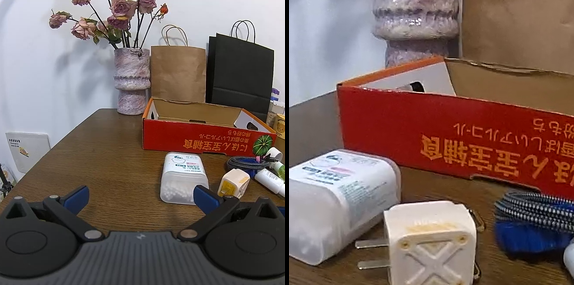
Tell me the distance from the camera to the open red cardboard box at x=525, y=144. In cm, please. Around 29.0 centimeters.
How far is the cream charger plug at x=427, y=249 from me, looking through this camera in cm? Around 18.0 centimeters.
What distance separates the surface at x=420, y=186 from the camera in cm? Around 31.5 centimeters.
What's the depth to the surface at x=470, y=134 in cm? Around 30.9 centimeters.
